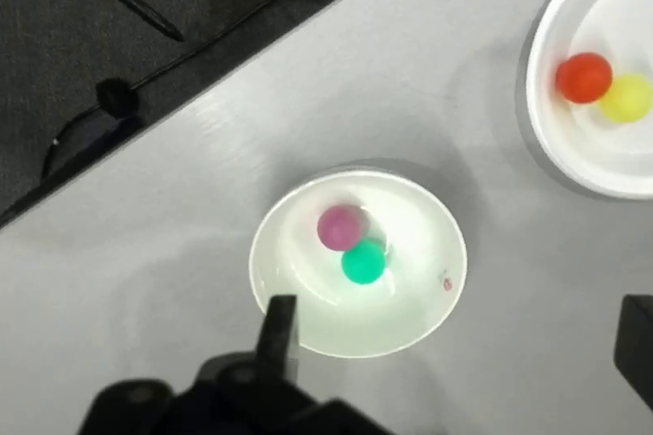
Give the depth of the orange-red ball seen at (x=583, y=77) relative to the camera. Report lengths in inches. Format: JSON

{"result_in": 17.8}

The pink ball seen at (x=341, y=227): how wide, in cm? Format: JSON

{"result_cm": 4.3}

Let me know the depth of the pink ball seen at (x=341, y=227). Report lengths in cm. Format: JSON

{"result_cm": 50.9}

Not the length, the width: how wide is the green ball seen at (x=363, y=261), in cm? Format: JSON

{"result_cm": 4.1}

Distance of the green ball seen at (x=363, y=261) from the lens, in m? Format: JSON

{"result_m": 0.522}

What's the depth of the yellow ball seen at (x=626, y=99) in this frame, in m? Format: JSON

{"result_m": 0.468}

